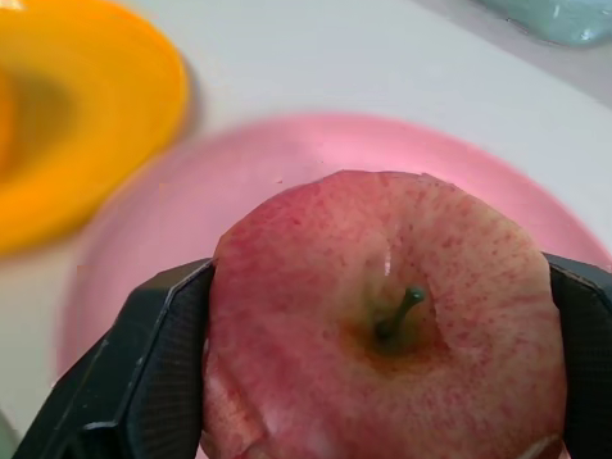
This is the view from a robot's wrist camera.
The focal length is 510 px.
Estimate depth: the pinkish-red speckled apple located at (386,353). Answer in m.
Looks like 0.080m.

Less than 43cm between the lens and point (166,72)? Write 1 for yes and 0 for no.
1

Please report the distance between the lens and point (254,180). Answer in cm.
About 22.0cm from the camera.

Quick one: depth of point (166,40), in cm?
I'd say 27.3cm.

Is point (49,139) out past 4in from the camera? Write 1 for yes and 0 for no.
1

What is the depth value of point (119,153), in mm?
It's roughly 218mm from the lens.

